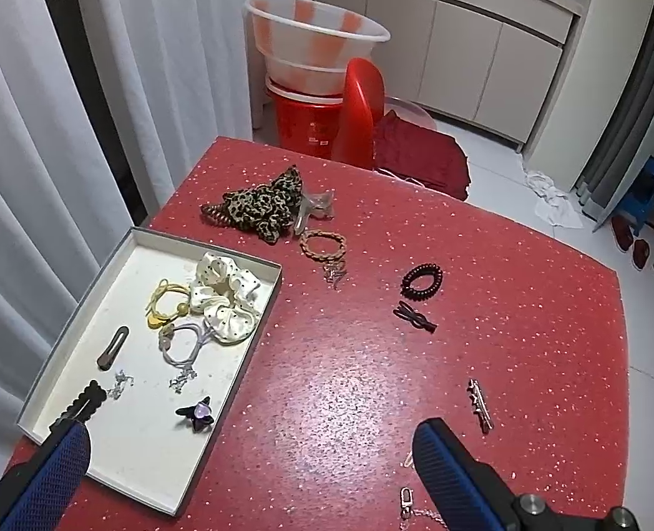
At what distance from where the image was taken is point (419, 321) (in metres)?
0.44

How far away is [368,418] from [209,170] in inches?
16.92

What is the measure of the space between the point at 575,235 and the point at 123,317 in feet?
5.61

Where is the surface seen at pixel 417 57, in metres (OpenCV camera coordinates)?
(0.435, -0.917, 1.499)

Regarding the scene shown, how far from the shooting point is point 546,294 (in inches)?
19.70

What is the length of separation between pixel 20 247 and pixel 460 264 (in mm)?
605

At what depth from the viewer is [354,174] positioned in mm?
592

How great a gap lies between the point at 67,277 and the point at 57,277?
0.06 m

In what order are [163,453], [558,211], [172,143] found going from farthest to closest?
[558,211] → [172,143] → [163,453]

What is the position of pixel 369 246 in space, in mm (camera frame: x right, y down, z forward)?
(56, -25, 507)

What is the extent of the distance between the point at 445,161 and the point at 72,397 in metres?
1.05

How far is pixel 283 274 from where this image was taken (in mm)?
464

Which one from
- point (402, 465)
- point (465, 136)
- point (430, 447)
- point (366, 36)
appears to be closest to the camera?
point (430, 447)

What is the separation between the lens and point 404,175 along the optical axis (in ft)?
3.31

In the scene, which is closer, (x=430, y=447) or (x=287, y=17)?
(x=430, y=447)

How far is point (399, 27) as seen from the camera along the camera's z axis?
1.41 meters

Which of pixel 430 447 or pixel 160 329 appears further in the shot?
pixel 160 329

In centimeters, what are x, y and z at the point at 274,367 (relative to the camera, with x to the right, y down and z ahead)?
(-5.4, 10.7, 39.2)

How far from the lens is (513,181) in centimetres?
157.2

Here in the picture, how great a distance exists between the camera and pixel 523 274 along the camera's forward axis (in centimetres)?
51.6

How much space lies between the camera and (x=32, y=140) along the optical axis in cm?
40.6

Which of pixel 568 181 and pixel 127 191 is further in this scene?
pixel 568 181

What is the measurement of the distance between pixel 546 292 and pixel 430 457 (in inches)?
19.66
